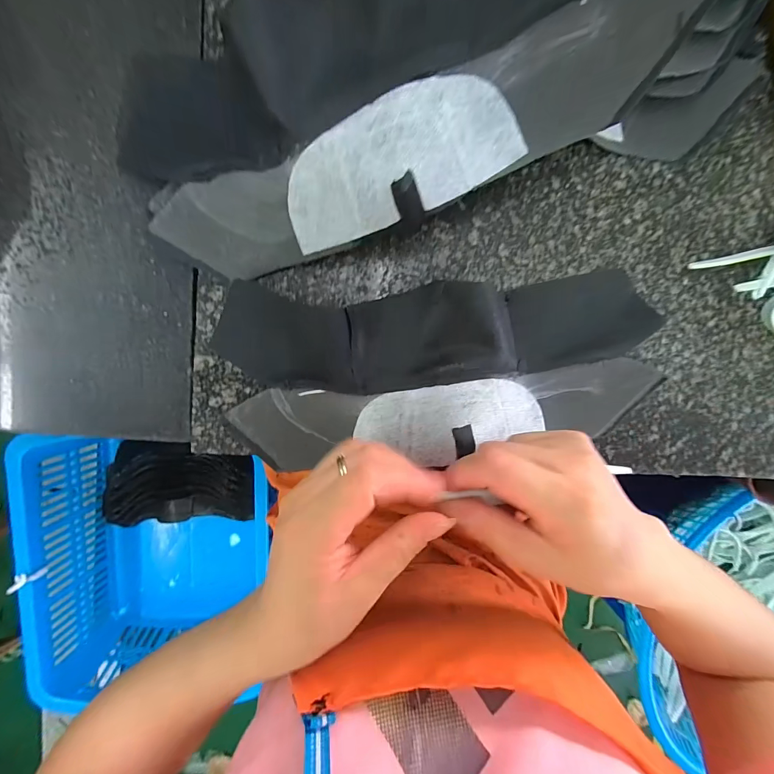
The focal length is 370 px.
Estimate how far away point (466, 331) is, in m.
0.253
